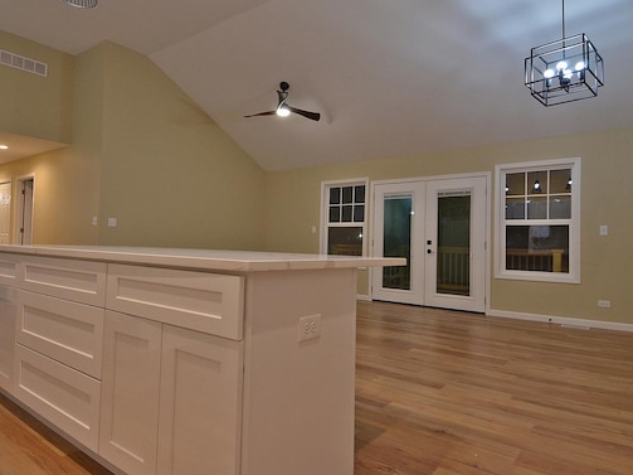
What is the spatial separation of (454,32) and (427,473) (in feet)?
14.5

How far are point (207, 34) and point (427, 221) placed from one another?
423cm

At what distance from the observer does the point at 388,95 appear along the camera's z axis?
227 inches

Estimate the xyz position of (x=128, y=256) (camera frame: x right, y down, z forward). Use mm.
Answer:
(-669, 67, 1430)

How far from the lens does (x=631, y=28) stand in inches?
164

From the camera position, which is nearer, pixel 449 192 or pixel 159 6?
pixel 159 6

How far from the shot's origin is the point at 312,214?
7840 millimetres

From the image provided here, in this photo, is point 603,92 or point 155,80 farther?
point 155,80

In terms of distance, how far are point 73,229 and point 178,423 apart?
18.3 ft

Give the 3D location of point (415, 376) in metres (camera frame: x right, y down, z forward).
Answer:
(0.71, 1.00, 3.09)

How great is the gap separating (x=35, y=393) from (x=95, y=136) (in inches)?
184

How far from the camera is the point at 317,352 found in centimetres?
141

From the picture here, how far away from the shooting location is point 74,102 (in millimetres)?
5937

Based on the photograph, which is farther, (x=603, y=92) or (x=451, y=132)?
(x=451, y=132)

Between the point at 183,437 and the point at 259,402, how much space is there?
0.99 ft

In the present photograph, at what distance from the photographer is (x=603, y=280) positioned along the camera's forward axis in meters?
5.28

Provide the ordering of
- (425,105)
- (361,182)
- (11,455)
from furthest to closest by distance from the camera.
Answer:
1. (361,182)
2. (425,105)
3. (11,455)

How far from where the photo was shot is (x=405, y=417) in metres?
2.33

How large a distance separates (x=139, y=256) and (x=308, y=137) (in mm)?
5995

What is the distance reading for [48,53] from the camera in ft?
18.7

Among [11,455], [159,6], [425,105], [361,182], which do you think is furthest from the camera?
[361,182]

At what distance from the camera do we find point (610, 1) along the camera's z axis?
13.0 ft

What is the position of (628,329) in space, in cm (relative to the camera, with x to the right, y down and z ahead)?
(358, 106, 513)
